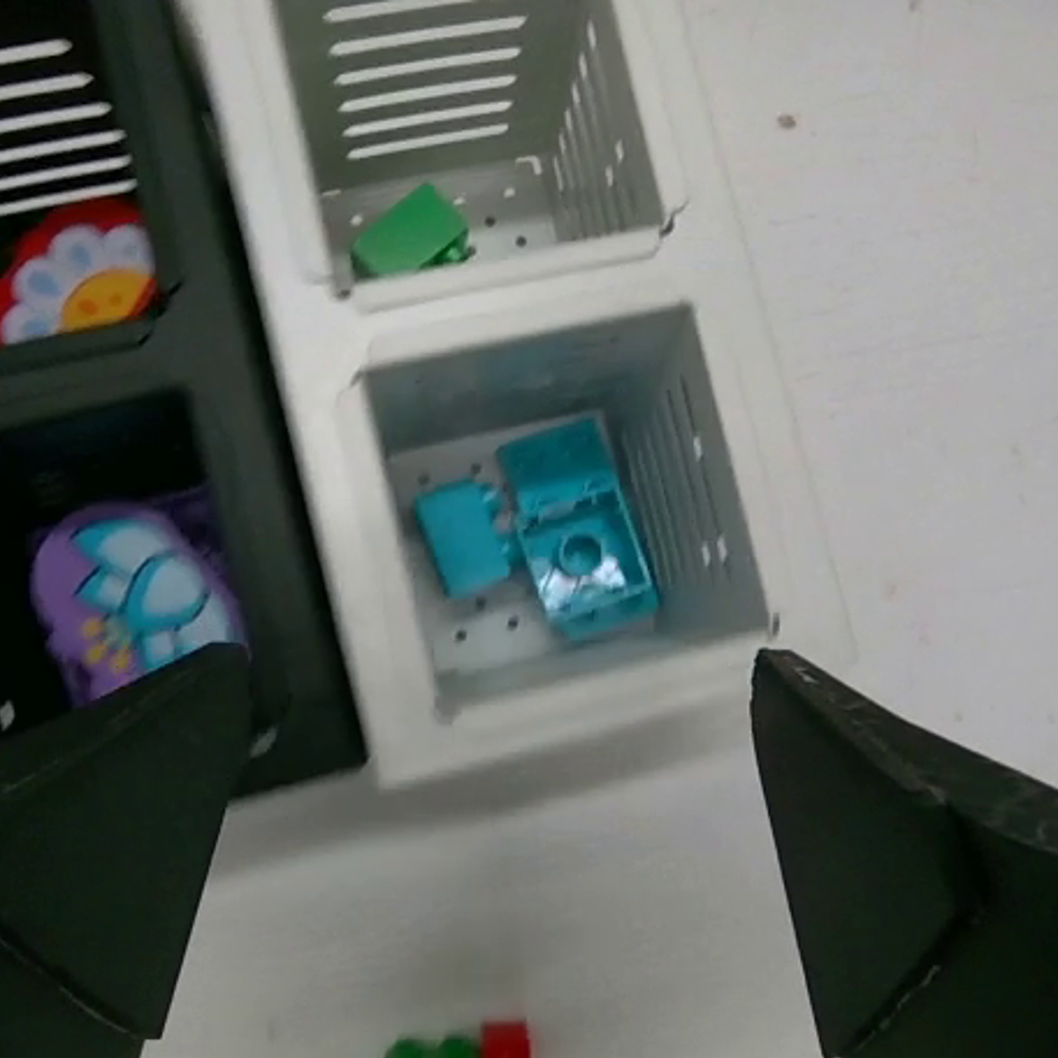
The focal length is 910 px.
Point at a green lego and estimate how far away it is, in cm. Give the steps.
Position in the image: (423, 233)
Edges: (352, 242), (463, 218)
Apparent size = √((463 − 352)² + (242 − 218)²) = 114 px
Actual size ≈ 3.4 cm
Distance = focal length × actual size ÷ apparent size = 910 × 3.4 ÷ 114 = 27.1 cm
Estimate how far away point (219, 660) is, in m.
0.14
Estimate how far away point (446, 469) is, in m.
0.30
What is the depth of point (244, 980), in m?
0.30
